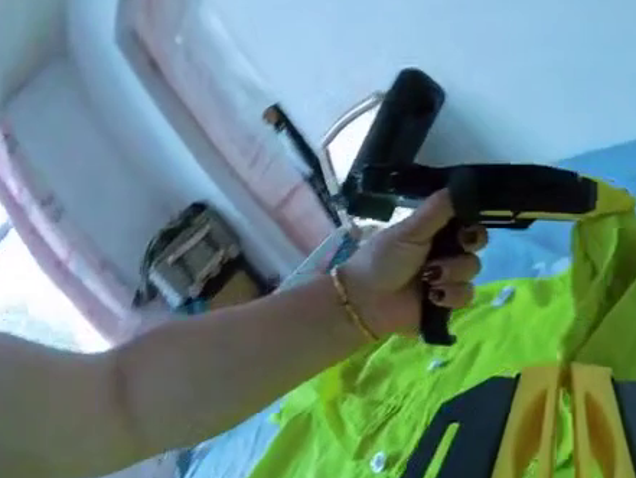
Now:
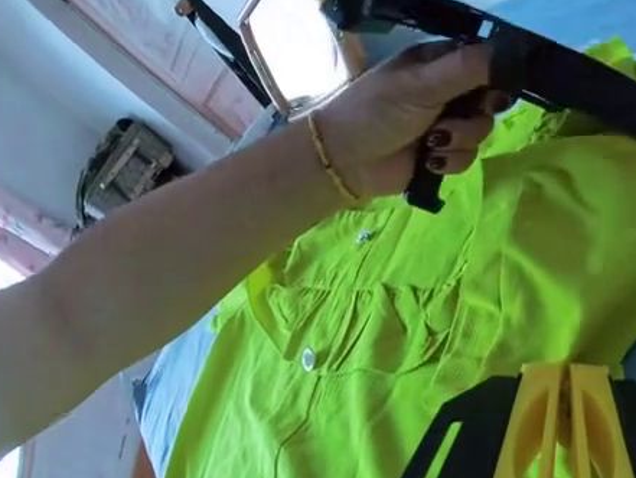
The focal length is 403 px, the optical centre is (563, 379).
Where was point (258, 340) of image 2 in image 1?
[324, 439]
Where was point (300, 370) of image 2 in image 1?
[368, 470]
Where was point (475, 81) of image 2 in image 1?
moved
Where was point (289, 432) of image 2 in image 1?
out of view
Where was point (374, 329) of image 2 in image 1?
hidden
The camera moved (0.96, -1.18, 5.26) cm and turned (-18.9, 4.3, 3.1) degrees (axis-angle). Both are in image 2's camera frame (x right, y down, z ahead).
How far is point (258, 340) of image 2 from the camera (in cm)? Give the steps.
Same point in image 1: (324, 439)
Lens distortion: too large to triangulate
Depth: about 36.1 cm
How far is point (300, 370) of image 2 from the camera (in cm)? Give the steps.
Same point in image 1: (368, 470)
Lens distortion: too large to triangulate
Depth: about 30.1 cm
